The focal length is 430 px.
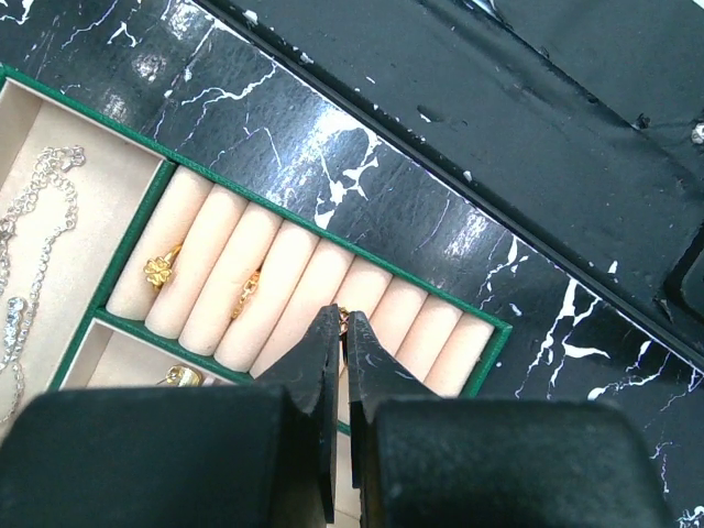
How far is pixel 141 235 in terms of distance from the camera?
0.163m

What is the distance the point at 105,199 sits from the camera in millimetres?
176

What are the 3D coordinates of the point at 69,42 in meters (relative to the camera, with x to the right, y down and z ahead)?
(-0.117, -0.093, 0.174)

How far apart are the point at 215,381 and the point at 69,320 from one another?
6.6 cm

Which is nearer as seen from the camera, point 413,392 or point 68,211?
point 413,392

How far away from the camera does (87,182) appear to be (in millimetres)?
175

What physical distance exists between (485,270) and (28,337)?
19.8cm

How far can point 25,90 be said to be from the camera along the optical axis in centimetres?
16.1

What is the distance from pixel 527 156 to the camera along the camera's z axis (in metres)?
0.189

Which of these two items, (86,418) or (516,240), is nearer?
(86,418)

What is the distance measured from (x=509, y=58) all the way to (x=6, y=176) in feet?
0.708

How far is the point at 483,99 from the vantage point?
0.609 ft

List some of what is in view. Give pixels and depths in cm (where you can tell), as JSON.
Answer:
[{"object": "clover ring", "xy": [161, 266]}, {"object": "tray", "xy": [133, 237], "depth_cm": 16.1}, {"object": "ring rolls", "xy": [286, 286]}]

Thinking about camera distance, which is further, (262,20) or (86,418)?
(262,20)

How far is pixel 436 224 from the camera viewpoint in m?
0.190

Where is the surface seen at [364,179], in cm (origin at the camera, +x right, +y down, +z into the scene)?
(0.5, -3.8, 18.6)

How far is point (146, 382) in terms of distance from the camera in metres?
0.181

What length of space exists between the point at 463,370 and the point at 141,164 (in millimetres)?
157
